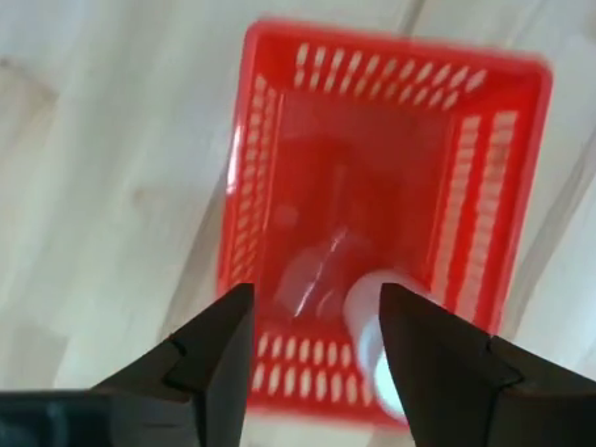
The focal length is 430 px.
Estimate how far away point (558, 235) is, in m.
0.222
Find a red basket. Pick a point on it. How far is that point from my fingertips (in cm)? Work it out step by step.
Where the fingertips would meet: at (328, 306), depth ≈ 10.9 cm
Red basket: at (389, 123), depth ≈ 20.8 cm
Ahead = object depth − fingertip depth = 20.8 − 10.9 = 9.9 cm
Right of the fingertips ≈ 3.9 cm
Down from the fingertips ≈ -7.2 cm
Straight-line distance = √(ahead² + right² + down²) = √(9.9² + 3.9² + (-7.2)²) = 12.8 cm
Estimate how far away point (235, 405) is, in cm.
8.3
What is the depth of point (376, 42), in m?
0.148
